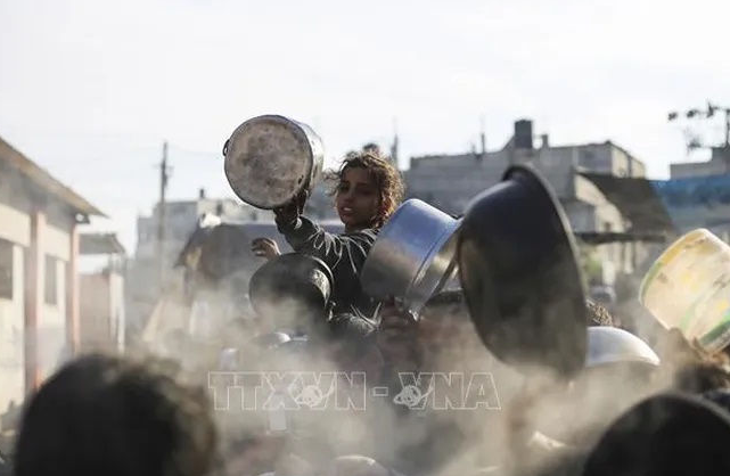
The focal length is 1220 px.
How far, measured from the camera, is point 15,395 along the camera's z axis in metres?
14.4

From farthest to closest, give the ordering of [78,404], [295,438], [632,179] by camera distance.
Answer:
[632,179] → [295,438] → [78,404]

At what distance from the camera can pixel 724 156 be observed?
1276 inches

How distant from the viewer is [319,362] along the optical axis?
11.6ft

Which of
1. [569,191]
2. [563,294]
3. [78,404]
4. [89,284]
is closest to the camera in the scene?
[78,404]

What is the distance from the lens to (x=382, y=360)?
346 cm

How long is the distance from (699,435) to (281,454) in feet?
4.73

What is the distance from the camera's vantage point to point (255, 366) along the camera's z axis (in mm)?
3714

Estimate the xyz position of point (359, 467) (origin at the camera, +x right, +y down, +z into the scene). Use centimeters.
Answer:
(-1, 54, 284)

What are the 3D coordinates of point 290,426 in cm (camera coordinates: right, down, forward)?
(-20, 51, 329)

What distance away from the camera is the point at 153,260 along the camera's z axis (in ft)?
132

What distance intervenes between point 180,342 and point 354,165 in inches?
162

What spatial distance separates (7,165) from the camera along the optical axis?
14.5 m

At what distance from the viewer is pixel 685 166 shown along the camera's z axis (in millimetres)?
40805

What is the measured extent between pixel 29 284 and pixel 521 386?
1555 centimetres

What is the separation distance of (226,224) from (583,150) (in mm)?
33511

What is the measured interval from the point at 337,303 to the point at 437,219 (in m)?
0.47

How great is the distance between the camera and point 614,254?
39.8 metres

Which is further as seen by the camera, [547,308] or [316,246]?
[316,246]

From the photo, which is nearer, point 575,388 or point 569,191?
point 575,388

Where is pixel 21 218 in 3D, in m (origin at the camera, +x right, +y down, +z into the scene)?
(-4.60, -0.27, 16.21)

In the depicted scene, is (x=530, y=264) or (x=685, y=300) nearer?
(x=530, y=264)

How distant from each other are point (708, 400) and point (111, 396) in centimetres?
103
